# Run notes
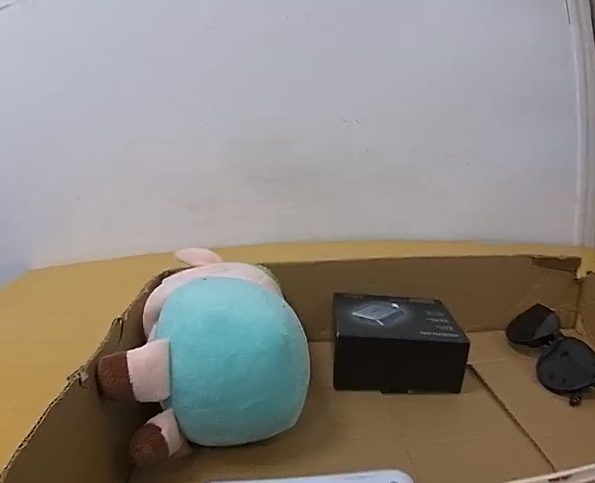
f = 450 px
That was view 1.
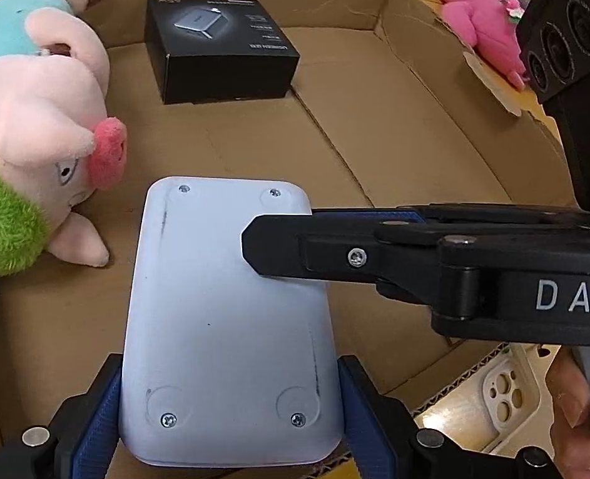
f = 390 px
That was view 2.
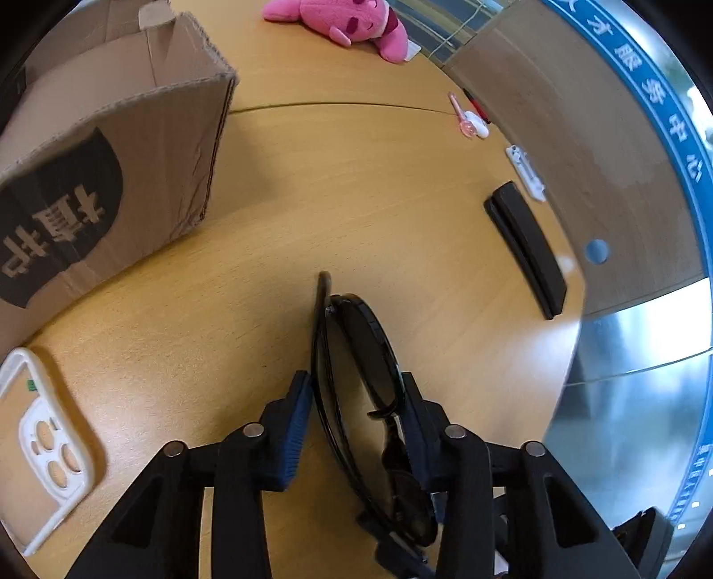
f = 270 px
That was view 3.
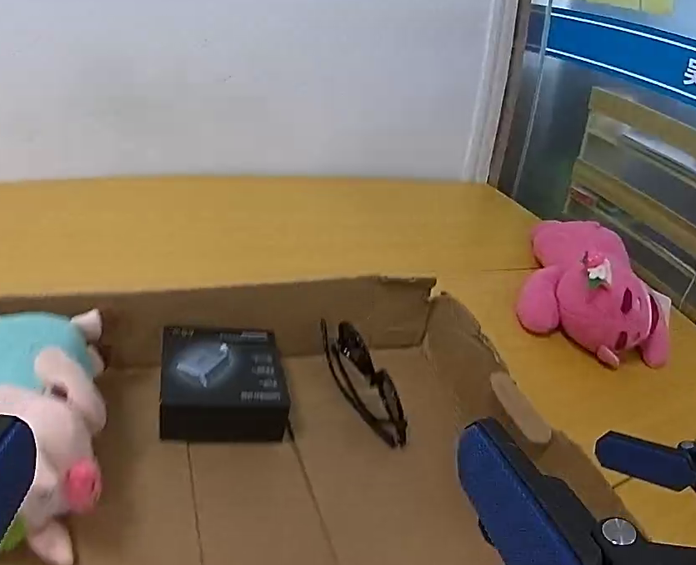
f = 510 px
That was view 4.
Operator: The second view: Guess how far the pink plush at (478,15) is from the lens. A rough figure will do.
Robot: 484 mm
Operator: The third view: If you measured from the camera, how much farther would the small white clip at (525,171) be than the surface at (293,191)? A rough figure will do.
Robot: 215 mm
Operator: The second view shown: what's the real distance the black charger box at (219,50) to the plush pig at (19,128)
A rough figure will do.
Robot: 164 mm
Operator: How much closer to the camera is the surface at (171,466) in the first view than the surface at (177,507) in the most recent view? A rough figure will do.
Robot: 91 mm
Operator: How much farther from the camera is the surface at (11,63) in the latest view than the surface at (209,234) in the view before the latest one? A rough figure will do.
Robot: 554 mm
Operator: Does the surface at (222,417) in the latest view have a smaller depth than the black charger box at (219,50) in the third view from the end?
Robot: No
